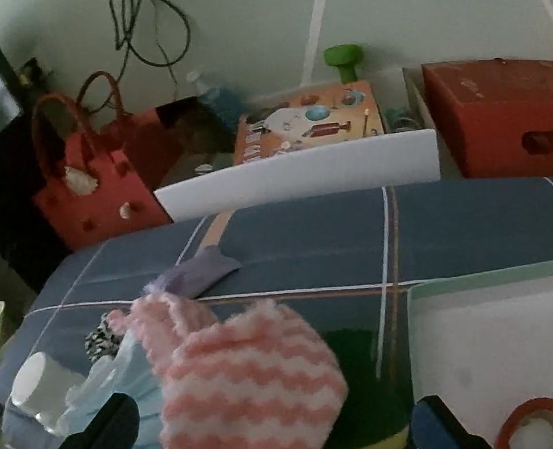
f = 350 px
i need the depth for the white tray at (551, 327)
(in centimeters) No need to be exact. Answer: 19 centimeters
If I'm looking through this camera, how far away is the spot at (108, 25) (centimeters)? No need to be exact. Answer: 63 centimeters
please estimate depth for the light blue cloth at (117, 379)
(in centimeters) No need to be exact. Answer: 15 centimeters
Compare the depth of the red box at (528, 122) and the pink-and-white zigzag knit at (249, 408). Which is farther? Answer: the red box
Based on this photo, what's the distance between the green-and-yellow sponge at (356, 442) and the red box at (528, 122) (centimeters)? No need to be exact. Answer: 46 centimeters
Estimate depth: the green-and-yellow sponge at (356, 442). (in centimeters) No need to be exact. Answer: 14 centimeters
How far back from the lens is the spot at (67, 233) (centimeters)? No need to be exact. Answer: 62 centimeters
